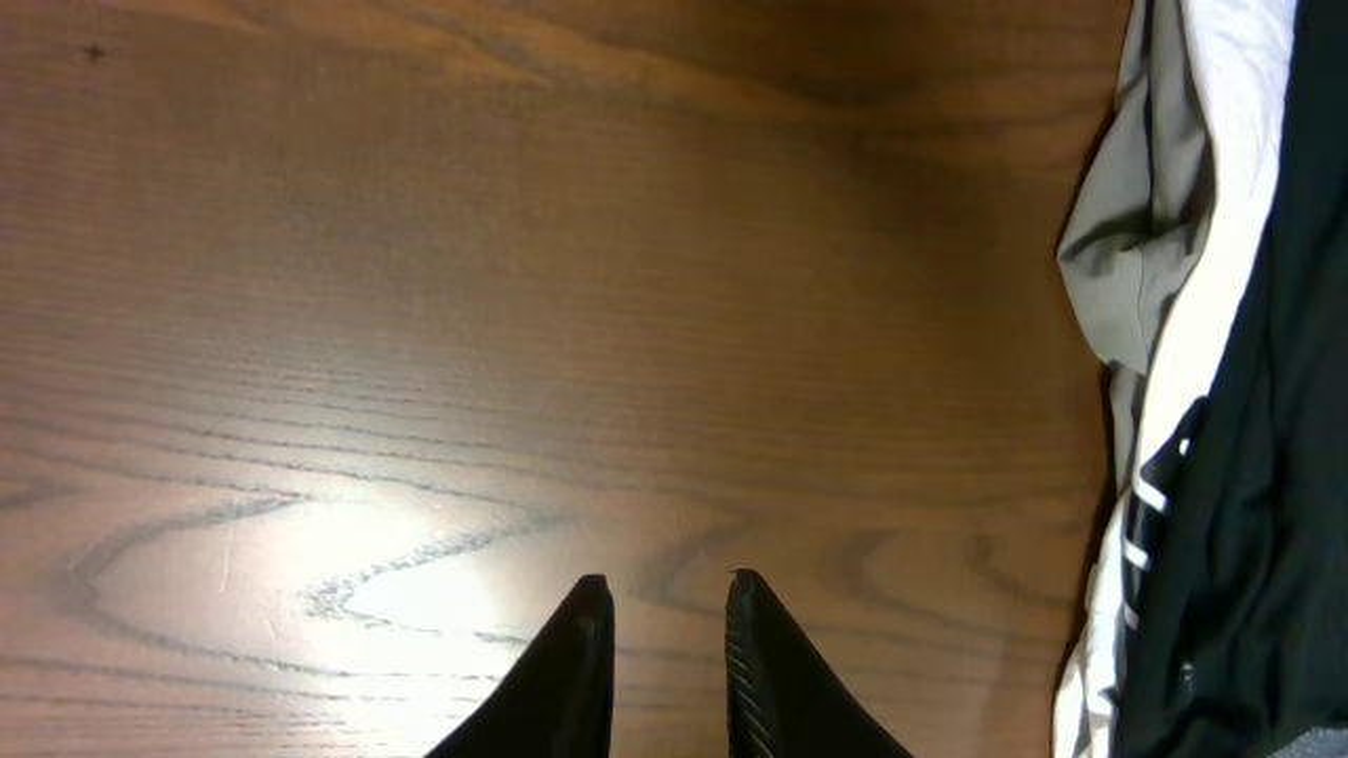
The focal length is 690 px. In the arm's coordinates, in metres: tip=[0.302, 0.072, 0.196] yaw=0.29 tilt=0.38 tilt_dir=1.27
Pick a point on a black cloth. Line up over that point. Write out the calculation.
Black cloth: pixel (1237, 649)
Spot straight below the gripper: (564, 404)
Offset right in the image ≈ 0.321 m
Offset up in the image ≈ -0.124 m
Image right, in the arm's axes = (cos(yaw), sin(yaw)) = (cos(0.29), sin(0.29)) = (0.958, 0.286)
Image up, in the arm's axes = (-sin(yaw), cos(yaw)) = (-0.286, 0.958)
Move = offset right × image right + offset up × image up = 0.321 × (0.958, 0.286) + (-0.124) × (-0.286, 0.958) = (0.343, -0.027) m
Target = tip + move = (0.302, 0.072) + (0.343, -0.027) = (0.645, 0.045) m
Distance to move = √(0.343² + (-0.027)²) = 0.344 m
Lined up before moving (within 0.02 m)? 0.344 ≥ 0.02, so no
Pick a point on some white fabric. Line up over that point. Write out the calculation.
White fabric: pixel (1228, 55)
Spot straight below the gripper: (564, 404)
Offset right in the image ≈ 0.280 m
Offset up in the image ≈ 0.150 m
Image right, in the arm's axes = (cos(yaw), sin(yaw)) = (cos(0.29), sin(0.29)) = (0.958, 0.286)
Image up, in the arm's axes = (-sin(yaw), cos(yaw)) = (-0.286, 0.958)
Move = offset right × image right + offset up × image up = 0.280 × (0.958, 0.286) + 0.150 × (-0.286, 0.958) = (0.225, 0.224) m
Target = tip + move = (0.302, 0.072) + (0.225, 0.224) = (0.527, 0.296) m
Distance to move = √(0.225² + 0.224²) = 0.317 m
Lined up before moving (within 0.02 m)? 0.317 ≥ 0.02, so no
